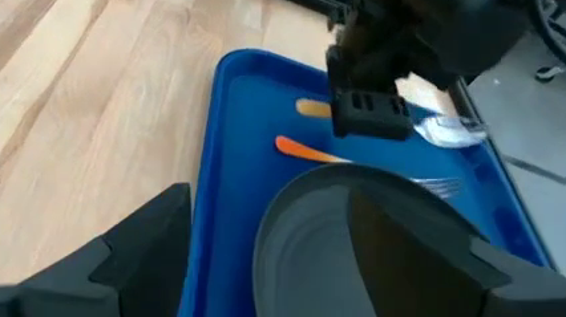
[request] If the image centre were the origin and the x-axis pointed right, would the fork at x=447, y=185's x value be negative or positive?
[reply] positive
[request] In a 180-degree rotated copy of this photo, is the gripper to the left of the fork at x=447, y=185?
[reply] no
